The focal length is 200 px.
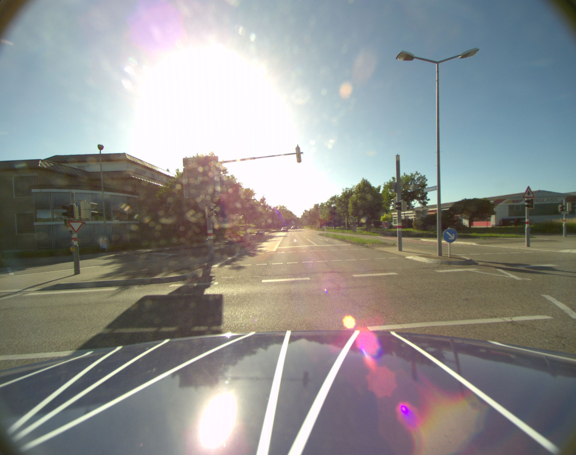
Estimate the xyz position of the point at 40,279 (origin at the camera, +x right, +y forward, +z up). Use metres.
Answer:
(-10.07, 8.20, -2.02)

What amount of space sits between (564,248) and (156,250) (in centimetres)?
2901

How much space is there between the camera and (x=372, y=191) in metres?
35.1

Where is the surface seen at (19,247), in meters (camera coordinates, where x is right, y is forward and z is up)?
(-27.60, 20.72, -1.85)

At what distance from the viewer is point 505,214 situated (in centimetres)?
3266

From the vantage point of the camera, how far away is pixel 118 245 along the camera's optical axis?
64.7 feet

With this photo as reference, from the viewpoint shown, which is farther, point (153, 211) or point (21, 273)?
point (153, 211)

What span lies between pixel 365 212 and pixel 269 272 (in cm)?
3016

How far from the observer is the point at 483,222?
3489 cm

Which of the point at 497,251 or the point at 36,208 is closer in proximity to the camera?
the point at 497,251

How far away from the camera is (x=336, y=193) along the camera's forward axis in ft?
188

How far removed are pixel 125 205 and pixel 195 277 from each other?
23.7m

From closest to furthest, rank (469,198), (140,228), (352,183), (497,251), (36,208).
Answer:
1. (497,251)
2. (36,208)
3. (140,228)
4. (469,198)
5. (352,183)

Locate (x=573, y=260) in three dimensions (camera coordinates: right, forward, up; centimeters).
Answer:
(1160, 824, -127)

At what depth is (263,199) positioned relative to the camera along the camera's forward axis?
174 ft

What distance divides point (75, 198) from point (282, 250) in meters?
22.8

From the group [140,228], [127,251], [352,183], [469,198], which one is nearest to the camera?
[127,251]

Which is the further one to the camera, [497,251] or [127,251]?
[127,251]

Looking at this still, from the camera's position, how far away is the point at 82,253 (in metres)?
16.5

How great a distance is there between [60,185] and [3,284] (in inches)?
850

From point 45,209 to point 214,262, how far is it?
22.6 m

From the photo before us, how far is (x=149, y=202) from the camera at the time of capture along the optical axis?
28624mm

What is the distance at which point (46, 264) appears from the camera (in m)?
13.0
